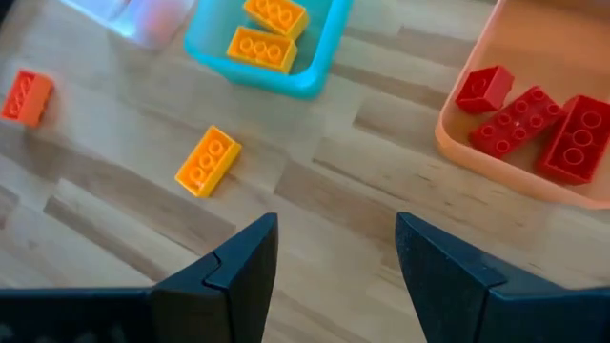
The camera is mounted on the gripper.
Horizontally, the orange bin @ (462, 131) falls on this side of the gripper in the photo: right
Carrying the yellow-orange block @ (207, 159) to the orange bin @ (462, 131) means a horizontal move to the right in the frame.
